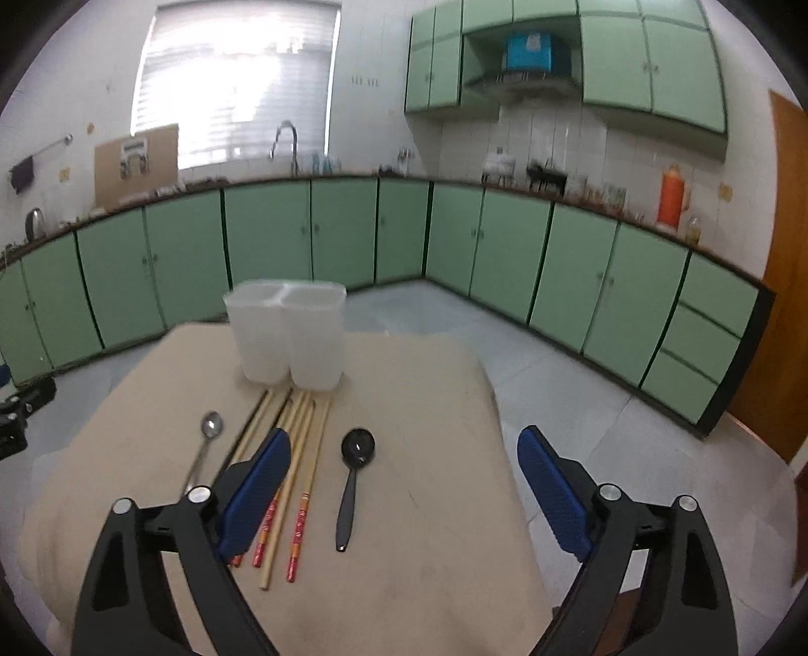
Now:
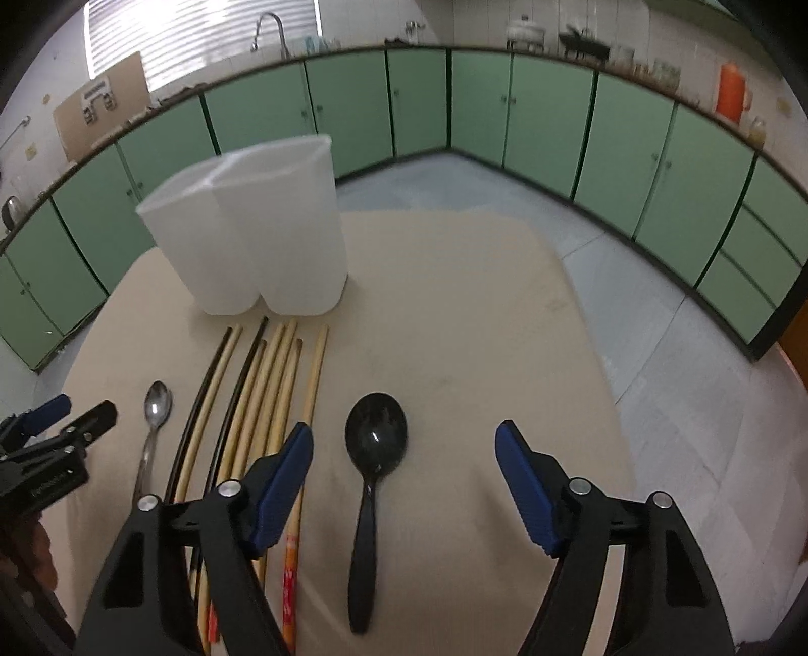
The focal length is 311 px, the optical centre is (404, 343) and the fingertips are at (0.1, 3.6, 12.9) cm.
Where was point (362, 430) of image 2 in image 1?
[351, 441]
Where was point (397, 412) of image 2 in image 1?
[370, 437]
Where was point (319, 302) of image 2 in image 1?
[325, 384]
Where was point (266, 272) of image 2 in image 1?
[299, 362]
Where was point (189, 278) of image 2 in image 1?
[246, 353]
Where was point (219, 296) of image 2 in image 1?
[263, 369]
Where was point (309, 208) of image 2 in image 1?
[334, 330]
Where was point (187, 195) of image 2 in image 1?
[266, 306]
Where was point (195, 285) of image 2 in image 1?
[250, 359]
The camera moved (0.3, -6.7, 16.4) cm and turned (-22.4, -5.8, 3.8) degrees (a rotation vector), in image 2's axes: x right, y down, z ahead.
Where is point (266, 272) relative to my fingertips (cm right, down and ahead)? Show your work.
Match in image 1: (299, 362)
Lens distortion: too large to triangulate
Depth ≈ 20.8 cm
Right of the camera ≈ -10.1 cm
Down from the camera ≈ -5.2 cm
Offset = (right, down, depth) - fingertips = (-10.1, -5.2, 20.8) - (0.1, 3.6, 12.9) = (-10.2, -8.8, 7.9) cm
Between the fingers? no
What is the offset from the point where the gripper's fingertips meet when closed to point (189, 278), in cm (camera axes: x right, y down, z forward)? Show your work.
Match in image 1: (246, 353)
Lens distortion: too large to triangulate
Depth ≈ 20.9 cm
Right of the camera ≈ -17.8 cm
Down from the camera ≈ -5.4 cm
Offset = (right, down, depth) - fingertips = (-17.8, -5.4, 20.9) - (0.1, 3.6, 12.9) = (-17.9, -9.0, 8.0) cm
Between the fingers? no
